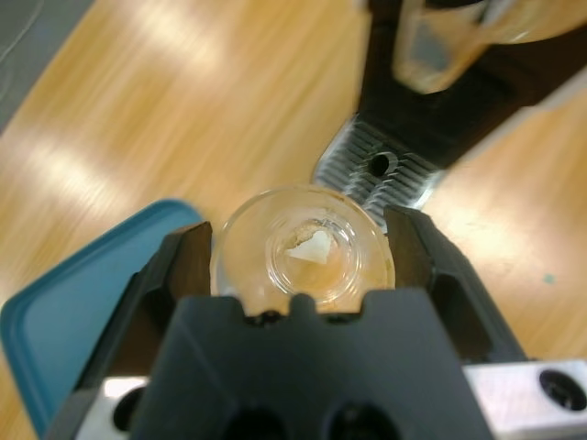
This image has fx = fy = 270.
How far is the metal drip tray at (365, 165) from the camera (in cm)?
20.6
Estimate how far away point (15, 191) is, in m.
0.280
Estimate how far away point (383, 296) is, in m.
0.058
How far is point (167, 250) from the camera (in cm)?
9.0
